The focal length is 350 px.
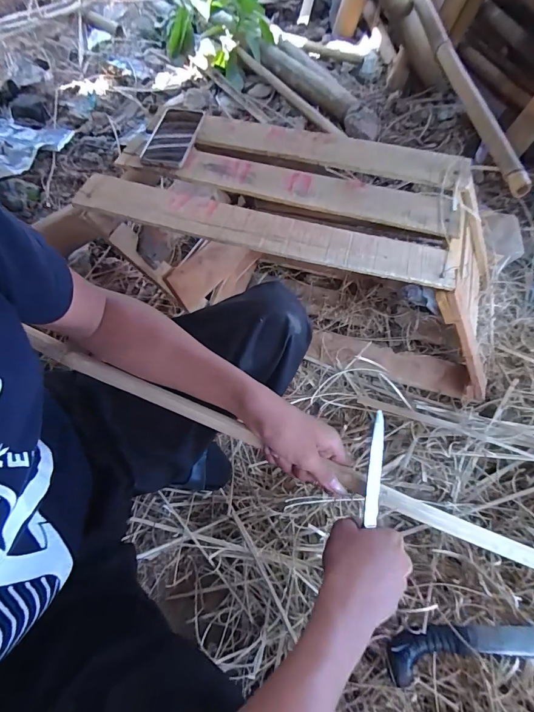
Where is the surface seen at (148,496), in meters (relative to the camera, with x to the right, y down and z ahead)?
(-0.219, 0.259, 0.645)

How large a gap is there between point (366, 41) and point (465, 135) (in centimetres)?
65.3

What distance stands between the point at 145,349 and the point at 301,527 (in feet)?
1.405

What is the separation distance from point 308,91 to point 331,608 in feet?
4.397

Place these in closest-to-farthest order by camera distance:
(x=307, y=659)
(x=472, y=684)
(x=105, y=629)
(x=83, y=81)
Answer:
(x=307, y=659) < (x=105, y=629) < (x=472, y=684) < (x=83, y=81)

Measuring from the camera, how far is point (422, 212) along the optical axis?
0.575m

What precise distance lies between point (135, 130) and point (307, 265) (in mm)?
721

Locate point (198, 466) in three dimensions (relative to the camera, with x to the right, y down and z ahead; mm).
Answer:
(-126, 202, 638)

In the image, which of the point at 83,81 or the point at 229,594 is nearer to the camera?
the point at 229,594

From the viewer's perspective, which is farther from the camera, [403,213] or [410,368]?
[410,368]

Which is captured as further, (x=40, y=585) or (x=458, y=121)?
(x=458, y=121)

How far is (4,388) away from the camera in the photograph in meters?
0.232

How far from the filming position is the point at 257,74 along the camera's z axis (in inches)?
47.29

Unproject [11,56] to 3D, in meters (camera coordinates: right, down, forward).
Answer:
(-0.842, -0.986, 1.150)

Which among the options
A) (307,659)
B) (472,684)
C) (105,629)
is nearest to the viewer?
(307,659)

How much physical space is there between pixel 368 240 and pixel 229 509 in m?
0.526

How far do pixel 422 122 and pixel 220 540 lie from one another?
1386mm

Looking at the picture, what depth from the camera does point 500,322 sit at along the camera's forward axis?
0.832 m

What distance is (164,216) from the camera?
0.544 meters

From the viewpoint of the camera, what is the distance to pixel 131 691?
0.298m

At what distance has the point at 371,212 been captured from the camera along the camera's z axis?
574 mm

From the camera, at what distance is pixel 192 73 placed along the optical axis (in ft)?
4.033

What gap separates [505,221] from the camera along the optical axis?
862 millimetres
